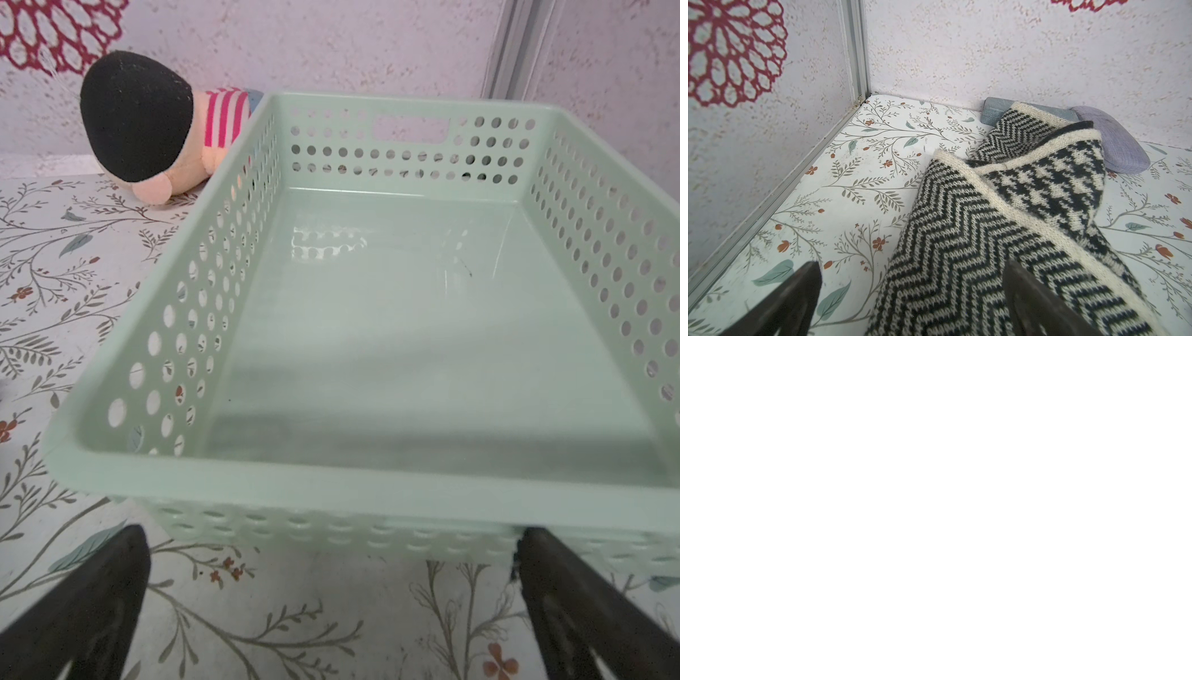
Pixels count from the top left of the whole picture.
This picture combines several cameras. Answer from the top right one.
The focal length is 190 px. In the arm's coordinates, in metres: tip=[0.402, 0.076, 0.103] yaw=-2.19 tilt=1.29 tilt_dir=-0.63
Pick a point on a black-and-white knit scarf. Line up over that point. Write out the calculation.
Black-and-white knit scarf: at (967, 244)
Where the gripper would land: (914, 309)
Gap right in the picture ≈ 0.047 m
Gap up in the picture ≈ 0.044 m
Picture right, in the arm's axes = (cos(yaw), sin(yaw)) = (cos(-2.19), sin(-2.19)) = (-0.580, -0.814)
Picture up, in the arm's axes = (-sin(yaw), cos(yaw)) = (0.814, -0.580)
Move = gap right · picture right + gap up · picture up = 0.047 · (-0.580, -0.814) + 0.044 · (0.814, -0.580) = (0.009, -0.064) m
Target = tip + move = (0.402, 0.076) + (0.009, -0.064) = (0.411, 0.012) m
Length of the move = √(0.009² + (-0.064)²) = 0.065 m
Lined up before the move (within 0.02 m)? 0.065 ≥ 0.02, so no
